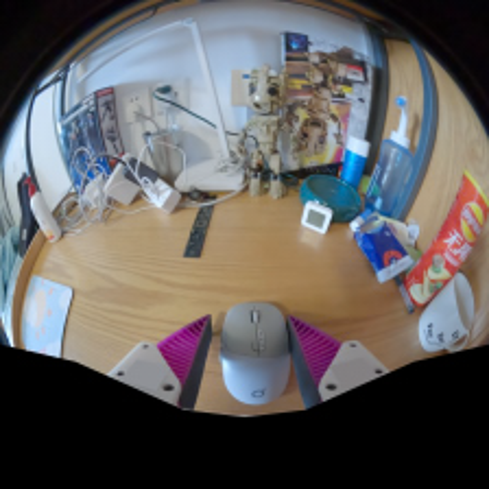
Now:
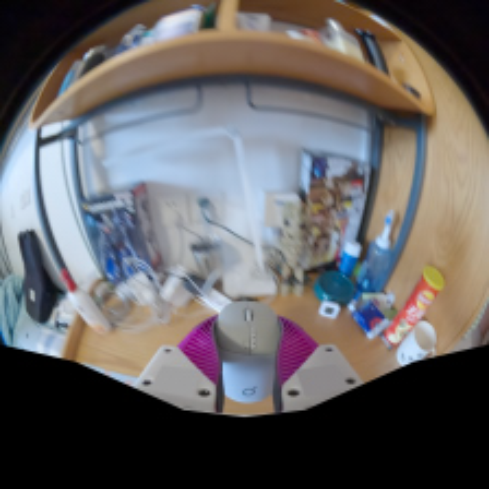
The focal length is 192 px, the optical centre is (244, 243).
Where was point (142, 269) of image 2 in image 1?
[100, 169]
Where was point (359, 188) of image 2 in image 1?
[360, 75]
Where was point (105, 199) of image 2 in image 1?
[75, 109]
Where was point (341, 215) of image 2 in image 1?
[338, 100]
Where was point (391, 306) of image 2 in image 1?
[415, 244]
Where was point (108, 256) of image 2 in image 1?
[73, 163]
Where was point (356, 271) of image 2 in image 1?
[365, 185]
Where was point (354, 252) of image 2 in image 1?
[362, 149]
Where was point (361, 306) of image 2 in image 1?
[369, 229]
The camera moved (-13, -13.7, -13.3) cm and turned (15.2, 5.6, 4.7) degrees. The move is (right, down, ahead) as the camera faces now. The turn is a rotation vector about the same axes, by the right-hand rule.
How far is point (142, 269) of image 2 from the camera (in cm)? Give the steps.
Match in image 1: (100, 169)
Lens distortion: too large to triangulate
Depth by eye ≈ 49.0 cm
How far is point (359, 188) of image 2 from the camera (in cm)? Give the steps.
Match in image 1: (360, 75)
Lens distortion: too large to triangulate
Depth by eye ≈ 43.1 cm
